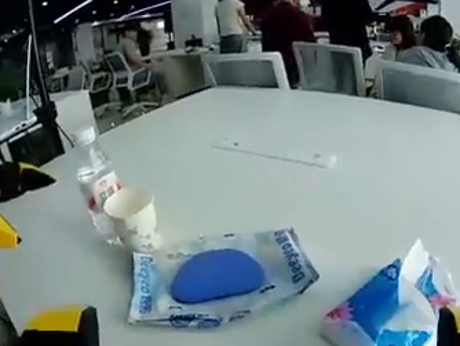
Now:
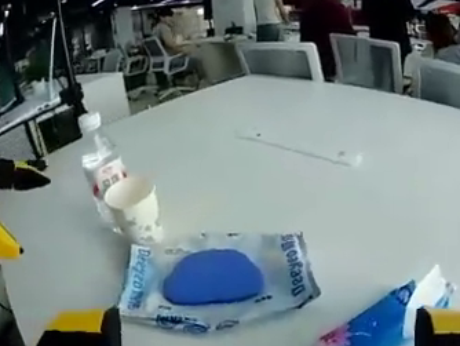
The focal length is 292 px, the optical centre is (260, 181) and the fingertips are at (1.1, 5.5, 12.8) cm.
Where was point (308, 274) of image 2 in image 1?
[305, 262]
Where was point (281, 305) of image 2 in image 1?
[285, 292]
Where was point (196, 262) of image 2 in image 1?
[198, 263]
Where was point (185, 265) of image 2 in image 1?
[188, 267]
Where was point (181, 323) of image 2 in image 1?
[194, 319]
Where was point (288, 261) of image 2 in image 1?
[284, 253]
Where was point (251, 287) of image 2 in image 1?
[254, 280]
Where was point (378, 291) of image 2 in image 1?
[367, 272]
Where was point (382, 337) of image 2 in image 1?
[380, 306]
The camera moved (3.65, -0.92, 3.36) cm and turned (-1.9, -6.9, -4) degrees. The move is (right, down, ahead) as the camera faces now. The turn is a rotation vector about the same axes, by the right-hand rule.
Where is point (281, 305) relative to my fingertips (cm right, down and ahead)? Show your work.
Same point in image 1: (285, 292)
Lens distortion: small
With the camera's turn undone = (285, 292) rotated by (1.9, 6.9, 4) degrees = (313, 285)
Shift in x = 313 - 281 = 32 px
Pixels from centre = 313 - 260 = 53 px
Depth = (focal length × move right - pixels from centre × move ahead) / shift = (292 × 3.65 - 53 × 3.36) / 32 = (1065.8 - 178.08) / 32 = 887.72 / 32 = 27.7 cm
Right of the camera ≈ 2.1 cm
Down from the camera ≈ 12.5 cm
From the fingertips = (right, down, depth) - fingertips = (2.1, 12.5, 27.7) - (1.1, 5.5, 12.8) = (1.0, 7.0, 14.9) cm
Between the fingers? no
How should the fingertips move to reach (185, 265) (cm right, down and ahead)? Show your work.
Same point in image 1: (188, 267)
Lens distortion: small
With the camera's turn undone = (188, 267) rotated by (1.9, 6.9, 4) degrees = (220, 251)
Shift in x = 220 - 185 = 35 px
Pixels from centre = 220 - 260 = -40 px
Depth = (focal length × move right - pixels from centre × move ahead) / shift = (292 × 3.65 - (-40) × 3.36) / 35 = (1065.8 - (-134.4)) / 35 = 1200.2 / 35 = 34.3 cm
Right of the camera ≈ -9.4 cm
Down from the camera ≈ 10.4 cm
From the fingertips = (right, down, depth) - fingertips = (-9.4, 10.4, 34.3) - (1.1, 5.5, 12.8) = (-10.5, 4.9, 21.5) cm
Between the fingers? no
